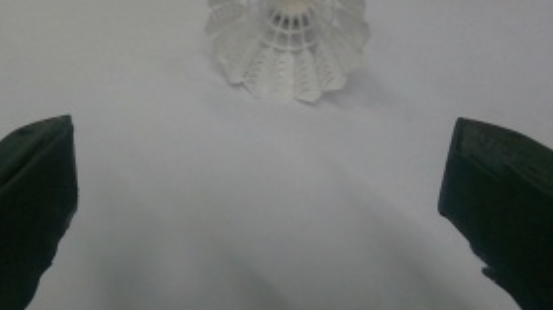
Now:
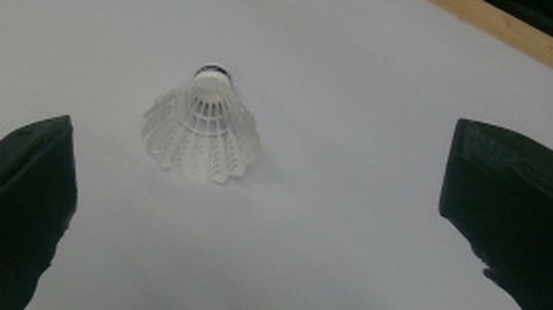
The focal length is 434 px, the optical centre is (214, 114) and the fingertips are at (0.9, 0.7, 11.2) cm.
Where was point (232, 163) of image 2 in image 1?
[326, 76]
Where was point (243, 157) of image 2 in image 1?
[342, 66]
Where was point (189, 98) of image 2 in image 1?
[265, 5]
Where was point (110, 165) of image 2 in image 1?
[164, 80]
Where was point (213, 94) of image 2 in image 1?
[296, 4]
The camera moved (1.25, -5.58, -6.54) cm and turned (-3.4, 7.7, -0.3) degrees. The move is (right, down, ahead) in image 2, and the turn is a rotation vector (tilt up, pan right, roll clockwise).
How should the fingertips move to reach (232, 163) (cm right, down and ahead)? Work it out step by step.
Same point in image 1: (326, 76)
Lens distortion: small
Corrected for the turn = (326, 76) rotated by (3.4, -7.7, 0.3) degrees = (266, 52)
Parallax in y = 52 - 163 = -111 px
Pixels from centre = 52 - 114 = -62 px
Depth = (focal length * move down - pixels from centre * move ahead) / parallax = (434 * (-5.58) - (-62) * (-6.54)) / (-111) = (-2421.72 - 405.48) / (-111) = -2827.2 / (-111) = 25.5 cm
Right of the camera = (x - centre x) * depth / focal length = (232 - 214) * 25.5 / 434 = 1.1 cm
Down from the camera = (y - centre y) * depth / focal length = (163 - 114) * 25.5 / 434 = 2.9 cm
Offset = (right, down, depth) - fingertips = (1.1, 2.9, 25.5) - (0.9, 0.7, 11.2) = (0.2, 2.2, 14.3) cm
Between the fingers? no
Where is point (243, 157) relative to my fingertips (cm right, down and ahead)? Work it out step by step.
Same point in image 1: (342, 66)
Lens distortion: small
Corrected for the turn = (342, 66) rotated by (3.4, -7.7, 0.3) degrees = (282, 42)
Parallax in y = 42 - 157 = -115 px
Pixels from centre = 42 - 114 = -72 px
Depth = (focal length * move down - pixels from centre * move ahead) / parallax = (434 * (-5.58) - (-72) * (-6.54)) / (-115) = (-2421.72 - 470.88) / (-115) = -2892.6 / (-115) = 25.2 cm
Right of the camera = (x - centre x) * depth / focal length = (243 - 214) * 25.2 / 434 = 1.7 cm
Down from the camera = (y - centre y) * depth / focal length = (157 - 114) * 25.2 / 434 = 2.5 cm
Offset = (right, down, depth) - fingertips = (1.7, 2.5, 25.2) - (0.9, 0.7, 11.2) = (0.8, 1.8, 14.0) cm
Between the fingers? no
